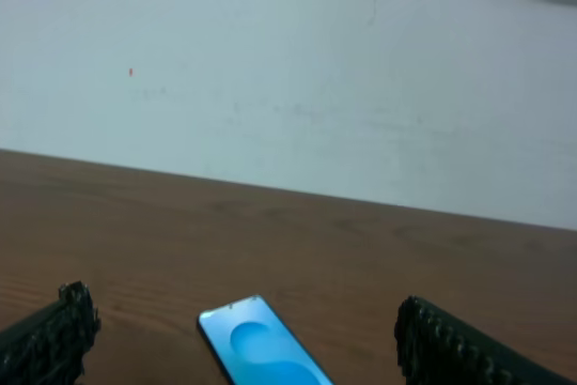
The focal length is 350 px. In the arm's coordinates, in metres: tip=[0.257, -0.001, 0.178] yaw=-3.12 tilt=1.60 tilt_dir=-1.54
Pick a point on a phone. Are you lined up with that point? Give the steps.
Phone: at (263, 357)
Going straight down, the gripper lands: below the image
Offset right in the image ≈ 0.042 m
Offset up in the image ≈ 0.142 m
Image right, in the arm's axes = (cos(yaw), sin(yaw)) = (cos(-3.12), sin(-3.12)) = (-1.000, -0.022)
Image up, in the arm's axes = (-sin(yaw), cos(yaw)) = (0.022, -1.000)
Move = offset right · image right + offset up · image up = 0.042 · (-1.000, -0.022) + 0.142 · (0.022, -1.000) = (-0.039, -0.143) m
Goal = tip + move = (0.257, -0.001) + (-0.039, -0.143) = (0.218, -0.144) m
Distance to move = √((-0.039)² + (-0.143)²) = 0.148 m
Lined up (within 0.02 m)? 0.148 ≥ 0.02, so no
